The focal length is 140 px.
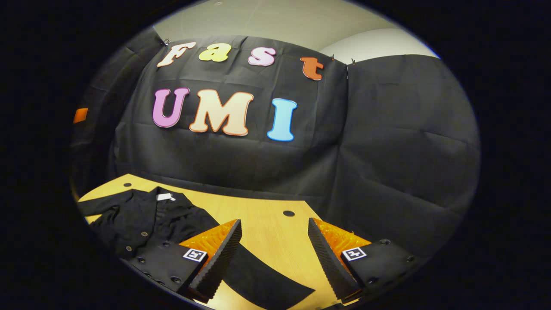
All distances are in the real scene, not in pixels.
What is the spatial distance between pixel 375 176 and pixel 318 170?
391 mm

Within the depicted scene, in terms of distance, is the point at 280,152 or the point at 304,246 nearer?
the point at 304,246

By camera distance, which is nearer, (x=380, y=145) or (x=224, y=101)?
(x=380, y=145)

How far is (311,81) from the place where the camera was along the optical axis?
31.73 inches

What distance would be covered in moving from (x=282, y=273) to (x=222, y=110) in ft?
2.98

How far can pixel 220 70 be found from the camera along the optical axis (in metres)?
0.68

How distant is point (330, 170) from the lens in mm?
941

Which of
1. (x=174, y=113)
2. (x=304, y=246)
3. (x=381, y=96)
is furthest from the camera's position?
(x=174, y=113)

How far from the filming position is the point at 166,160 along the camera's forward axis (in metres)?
0.73

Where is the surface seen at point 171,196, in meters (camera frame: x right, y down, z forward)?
(-0.462, 0.142, 0.510)

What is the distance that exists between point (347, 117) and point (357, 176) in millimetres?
473

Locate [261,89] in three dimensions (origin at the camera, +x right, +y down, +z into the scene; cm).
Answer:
(-7.3, -56.3, 76.6)

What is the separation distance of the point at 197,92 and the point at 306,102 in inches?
28.43

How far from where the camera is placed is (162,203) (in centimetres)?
44.4

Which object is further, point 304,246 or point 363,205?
point 363,205

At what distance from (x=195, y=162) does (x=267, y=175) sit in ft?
1.54

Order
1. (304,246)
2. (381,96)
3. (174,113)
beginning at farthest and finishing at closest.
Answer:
(174,113)
(381,96)
(304,246)

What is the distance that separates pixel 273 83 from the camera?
770 millimetres

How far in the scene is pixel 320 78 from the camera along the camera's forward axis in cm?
80.8

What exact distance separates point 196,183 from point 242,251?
2.133 ft

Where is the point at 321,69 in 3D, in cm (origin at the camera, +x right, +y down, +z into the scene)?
(37.8, -87.5, 80.0)

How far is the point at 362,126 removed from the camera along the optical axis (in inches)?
28.62

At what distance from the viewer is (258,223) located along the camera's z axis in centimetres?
46.9
